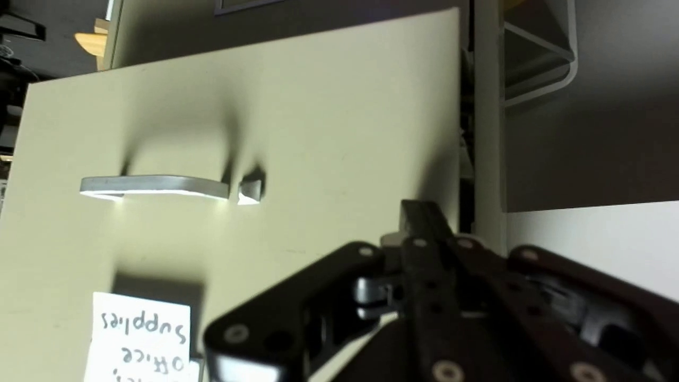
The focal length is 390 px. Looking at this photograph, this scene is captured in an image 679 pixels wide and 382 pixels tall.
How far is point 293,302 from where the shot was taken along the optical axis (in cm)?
9.6

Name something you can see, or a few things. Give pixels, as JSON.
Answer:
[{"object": "handle", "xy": [153, 183]}]

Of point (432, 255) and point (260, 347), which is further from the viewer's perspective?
point (432, 255)

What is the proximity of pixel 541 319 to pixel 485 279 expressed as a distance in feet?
0.058

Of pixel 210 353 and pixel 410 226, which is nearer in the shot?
pixel 210 353

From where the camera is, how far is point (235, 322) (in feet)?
0.294

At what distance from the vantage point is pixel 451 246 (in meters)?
0.127

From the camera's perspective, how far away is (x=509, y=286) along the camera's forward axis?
9.7 centimetres

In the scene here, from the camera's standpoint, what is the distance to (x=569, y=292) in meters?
0.107

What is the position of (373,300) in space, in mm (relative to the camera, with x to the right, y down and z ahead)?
(10, 34, 122)

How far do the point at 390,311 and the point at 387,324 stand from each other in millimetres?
33

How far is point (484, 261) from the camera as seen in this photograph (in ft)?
0.385

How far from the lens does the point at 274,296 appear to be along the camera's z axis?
0.324 ft

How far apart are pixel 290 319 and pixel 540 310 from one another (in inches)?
2.25

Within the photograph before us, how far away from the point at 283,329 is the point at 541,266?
7.7 centimetres

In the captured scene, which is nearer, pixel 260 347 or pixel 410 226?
pixel 260 347

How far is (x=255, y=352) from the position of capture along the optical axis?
8.3 centimetres

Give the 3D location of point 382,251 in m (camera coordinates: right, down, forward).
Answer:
(0.013, 0.018, 0.122)
